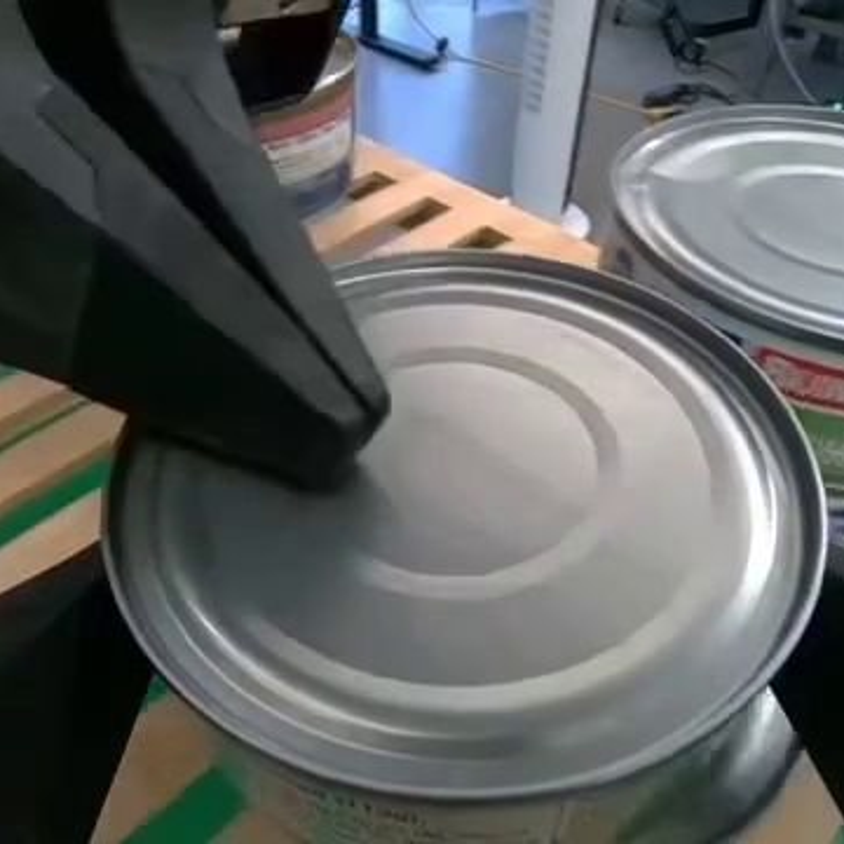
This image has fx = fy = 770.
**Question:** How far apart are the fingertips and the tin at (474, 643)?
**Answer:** 3.1 cm

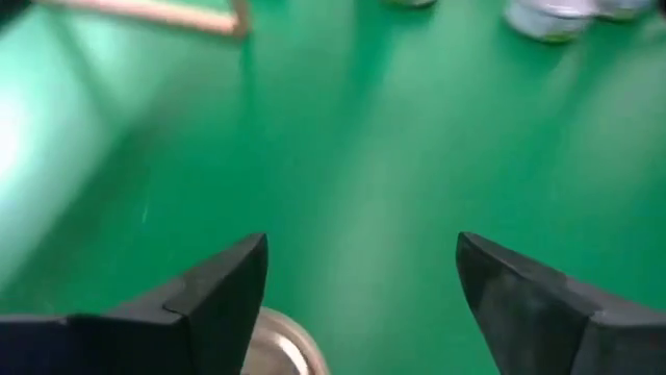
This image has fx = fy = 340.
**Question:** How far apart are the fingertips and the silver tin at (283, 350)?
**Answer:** 8.3 cm

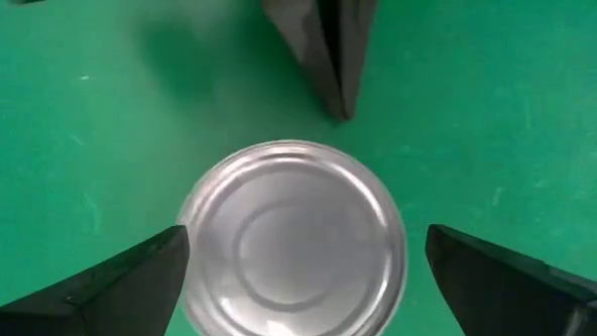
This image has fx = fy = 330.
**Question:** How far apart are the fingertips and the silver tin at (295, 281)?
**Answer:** 2.9 cm

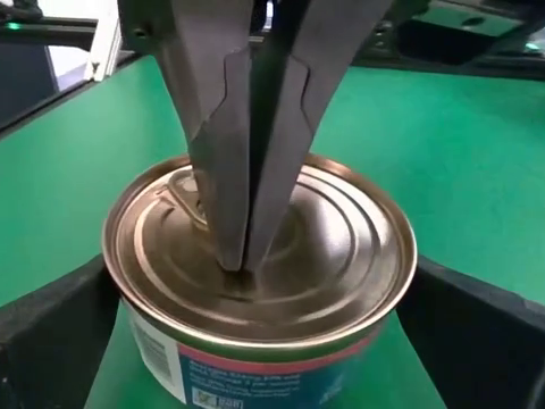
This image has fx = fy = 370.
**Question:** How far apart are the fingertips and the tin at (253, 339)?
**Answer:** 3.5 cm

